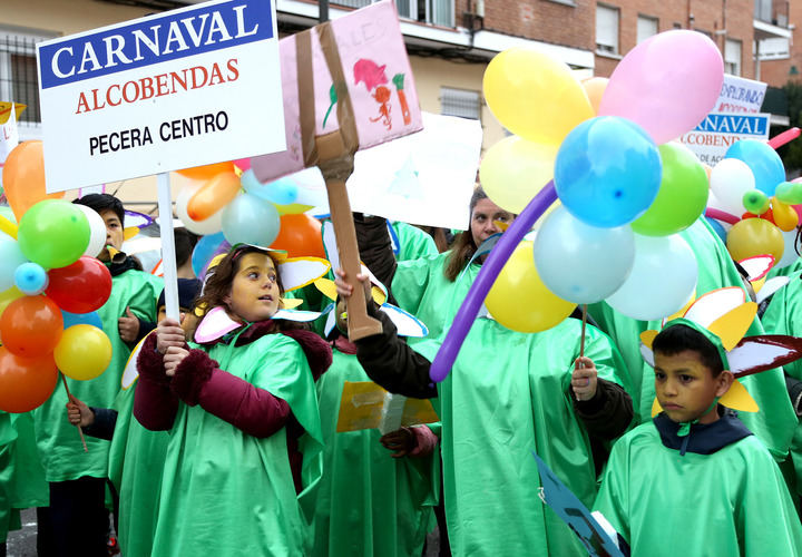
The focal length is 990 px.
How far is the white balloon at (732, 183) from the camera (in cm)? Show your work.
Edges: (734, 158), (734, 214)
Real size ≈ 29.3 cm
Apparent size = 214 - 158 = 56 px
Distance from the camera = focal length · real size / apparent size = 990 · 29.3 / 56 = 518.0 cm
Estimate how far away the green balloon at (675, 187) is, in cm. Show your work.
Edges: (682, 144), (649, 236)
Real size ≈ 24.7 cm
Apparent size = √((682 - 649)² + (236 - 144)²) = 98 px
Distance from the camera = focal length · real size / apparent size = 990 · 24.7 / 98 = 249.5 cm
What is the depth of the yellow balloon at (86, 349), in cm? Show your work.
Edges: (53, 352), (112, 352)
Real size ≈ 23.2 cm
Apparent size = 112 - 53 = 59 px
Distance from the camera = focal length · real size / apparent size = 990 · 23.2 / 59 = 389.3 cm
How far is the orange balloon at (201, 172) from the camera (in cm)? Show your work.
Edges: (176, 173), (233, 162)
Real size ≈ 24.7 cm
Apparent size = √((233 - 176)² + (173 - 162)²) = 58 px
Distance from the camera = focal length · real size / apparent size = 990 · 24.7 / 58 = 421.6 cm
